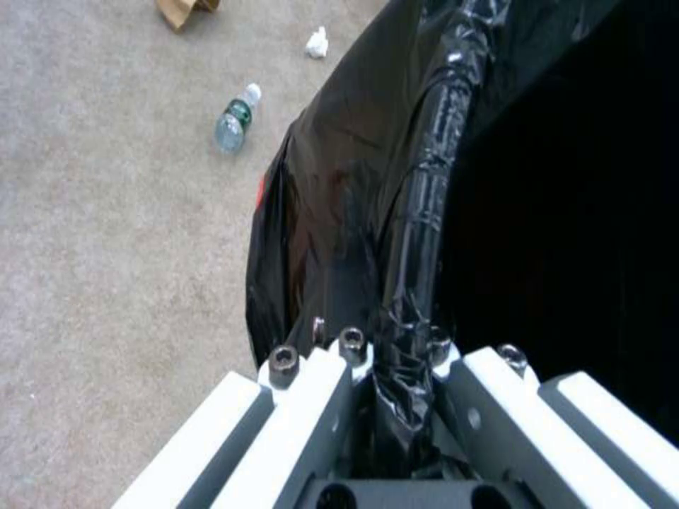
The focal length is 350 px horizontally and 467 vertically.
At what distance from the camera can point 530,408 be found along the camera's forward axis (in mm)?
68

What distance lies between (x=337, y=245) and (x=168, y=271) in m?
0.537

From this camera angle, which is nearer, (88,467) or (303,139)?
(303,139)

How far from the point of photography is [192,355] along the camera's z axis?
1.736ft

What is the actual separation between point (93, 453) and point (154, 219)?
294mm

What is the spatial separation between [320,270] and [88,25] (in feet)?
3.075

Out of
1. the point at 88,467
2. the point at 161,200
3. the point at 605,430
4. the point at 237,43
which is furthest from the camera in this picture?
the point at 237,43

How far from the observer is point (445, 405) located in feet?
0.297

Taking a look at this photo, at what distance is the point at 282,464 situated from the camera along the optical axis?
6.0cm

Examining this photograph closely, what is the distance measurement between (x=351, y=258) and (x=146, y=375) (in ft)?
1.615

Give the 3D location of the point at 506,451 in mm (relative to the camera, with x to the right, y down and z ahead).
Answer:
(33, 30, 69)

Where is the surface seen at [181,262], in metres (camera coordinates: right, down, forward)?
(-0.270, 0.012, 0.591)

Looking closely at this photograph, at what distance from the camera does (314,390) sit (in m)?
0.075

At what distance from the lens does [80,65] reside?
712 millimetres

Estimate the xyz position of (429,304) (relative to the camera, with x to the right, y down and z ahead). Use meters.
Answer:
(0.022, 0.009, 0.084)

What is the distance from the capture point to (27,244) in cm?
52.2

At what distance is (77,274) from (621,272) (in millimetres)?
654

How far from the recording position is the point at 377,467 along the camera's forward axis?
86 mm

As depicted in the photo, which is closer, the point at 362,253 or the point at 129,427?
the point at 362,253

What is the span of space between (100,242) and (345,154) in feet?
1.921

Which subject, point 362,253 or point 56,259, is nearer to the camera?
point 362,253

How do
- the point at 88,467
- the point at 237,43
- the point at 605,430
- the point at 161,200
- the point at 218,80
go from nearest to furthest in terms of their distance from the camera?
1. the point at 605,430
2. the point at 88,467
3. the point at 161,200
4. the point at 218,80
5. the point at 237,43

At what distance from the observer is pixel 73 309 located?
19.74 inches
